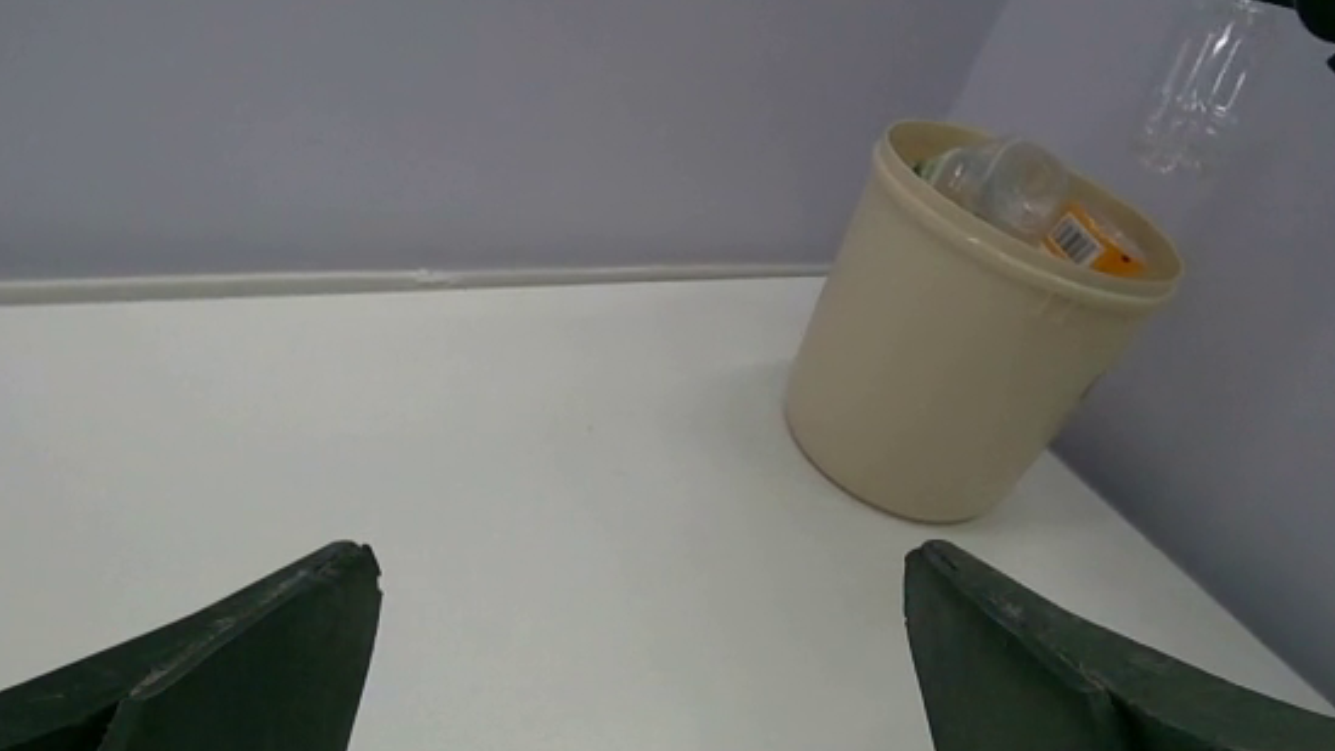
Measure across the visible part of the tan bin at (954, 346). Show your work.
True size ≈ 20.4 cm
Edge pixels: (829, 275), (1086, 391)
Size in the image = √((1086 − 829)² + (391 − 275)²) = 282 px
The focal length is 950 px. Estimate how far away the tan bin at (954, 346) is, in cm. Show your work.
Depth = focal length × true size / size in the image = 950 × 20.4 / 282 = 68.7 cm
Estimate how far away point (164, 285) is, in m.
0.719
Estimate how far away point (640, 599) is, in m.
0.602
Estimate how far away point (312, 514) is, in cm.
57.4
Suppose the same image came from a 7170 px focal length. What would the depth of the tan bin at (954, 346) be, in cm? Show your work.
Depth = focal length × true size / size in the image = 7170 × 20.4 / 282 = 518.7 cm
